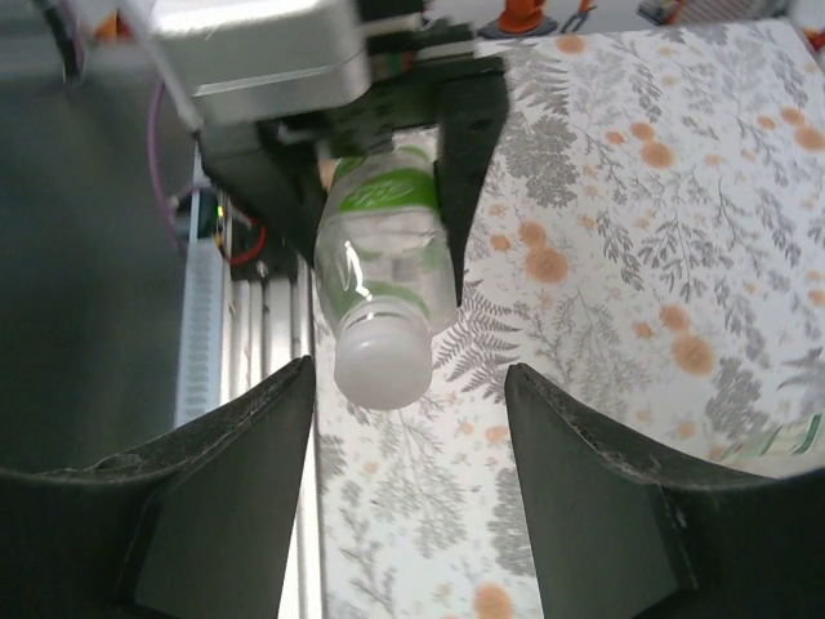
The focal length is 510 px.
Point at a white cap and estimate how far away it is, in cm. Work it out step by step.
Position in the image: (382, 348)
Endpoints: (383, 298), (383, 409)
Size in pixels = 409 − 298 = 111 px
True size ≈ 3.7 cm
Distance = focal length × true size ÷ size in pixels = 510 × 3.7 ÷ 111 = 17.0 cm
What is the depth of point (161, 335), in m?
0.52
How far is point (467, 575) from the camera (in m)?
0.42
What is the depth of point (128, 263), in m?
0.55
